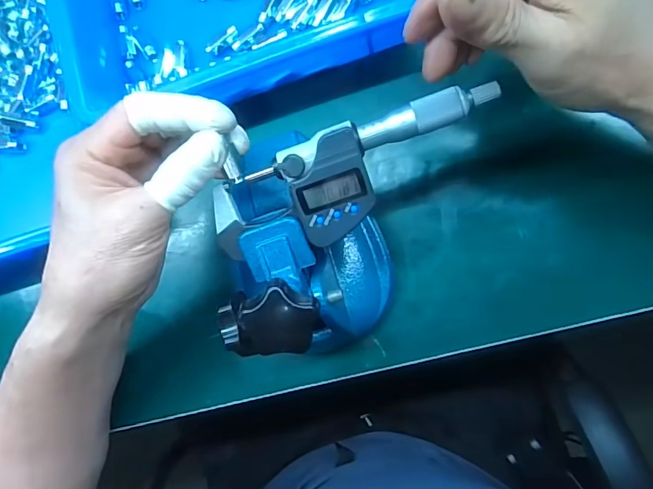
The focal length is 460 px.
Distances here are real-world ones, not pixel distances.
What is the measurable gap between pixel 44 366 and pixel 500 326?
0.908ft

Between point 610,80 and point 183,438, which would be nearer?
point 610,80

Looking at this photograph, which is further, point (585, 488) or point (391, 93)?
point (585, 488)

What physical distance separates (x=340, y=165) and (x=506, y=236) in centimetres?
14.2

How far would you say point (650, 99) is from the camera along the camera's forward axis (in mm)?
214

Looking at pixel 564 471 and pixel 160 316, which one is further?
pixel 564 471

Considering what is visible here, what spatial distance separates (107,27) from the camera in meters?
0.356

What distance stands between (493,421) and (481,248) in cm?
27.3

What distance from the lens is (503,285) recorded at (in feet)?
1.024

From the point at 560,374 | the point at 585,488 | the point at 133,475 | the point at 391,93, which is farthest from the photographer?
the point at 133,475

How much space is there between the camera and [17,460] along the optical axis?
0.926 feet

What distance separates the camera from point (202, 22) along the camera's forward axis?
354 millimetres

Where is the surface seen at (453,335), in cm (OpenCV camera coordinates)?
(8.6, 6.2, 31.2)

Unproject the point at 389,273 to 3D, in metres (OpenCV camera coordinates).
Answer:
(0.042, 0.019, 0.310)

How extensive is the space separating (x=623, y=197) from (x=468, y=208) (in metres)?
0.095

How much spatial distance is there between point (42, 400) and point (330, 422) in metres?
0.350

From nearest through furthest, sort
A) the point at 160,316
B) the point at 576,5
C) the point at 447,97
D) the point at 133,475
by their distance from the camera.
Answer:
the point at 576,5
the point at 447,97
the point at 160,316
the point at 133,475

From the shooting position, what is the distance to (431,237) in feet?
1.052

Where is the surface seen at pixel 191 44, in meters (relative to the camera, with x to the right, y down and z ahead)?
(-0.102, -0.152, 0.352)

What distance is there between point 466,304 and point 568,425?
237mm

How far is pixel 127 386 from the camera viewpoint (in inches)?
13.88

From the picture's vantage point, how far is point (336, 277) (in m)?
0.299

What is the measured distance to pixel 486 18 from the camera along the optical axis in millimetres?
189
